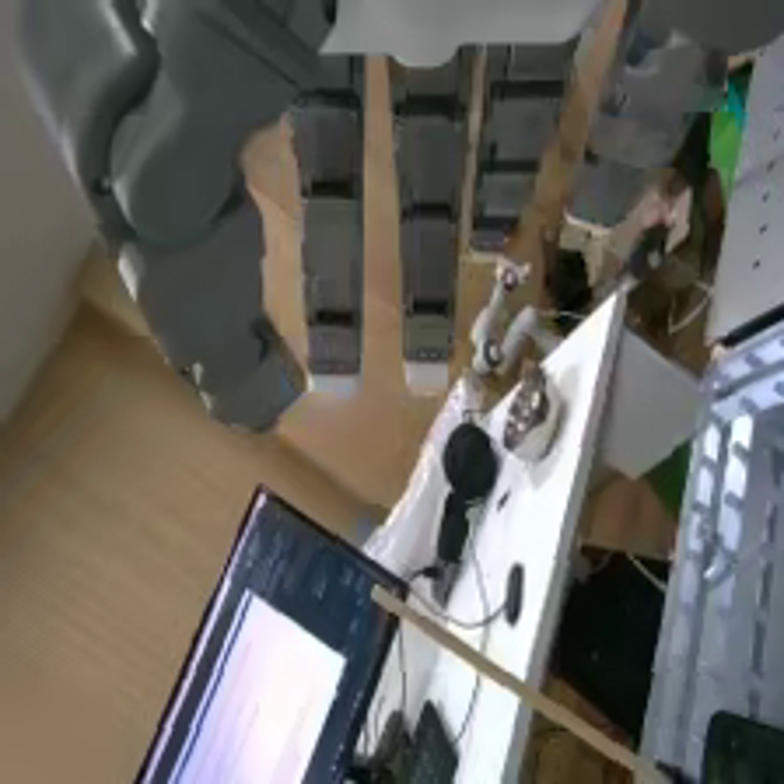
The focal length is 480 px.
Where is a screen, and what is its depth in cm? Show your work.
Pixel: (264, 673)
Endpoints: (198, 635), (366, 705)
Size in the image = √((366 − 198)² + (705 − 635)²) = 182 px
Physical size ≈ 32.0 cm
Distance = focal length × physical size / size in the image = 480 × 32.0 / 182 = 84.4 cm
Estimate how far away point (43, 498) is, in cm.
248.0
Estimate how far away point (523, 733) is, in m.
0.531
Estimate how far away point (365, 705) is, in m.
0.840
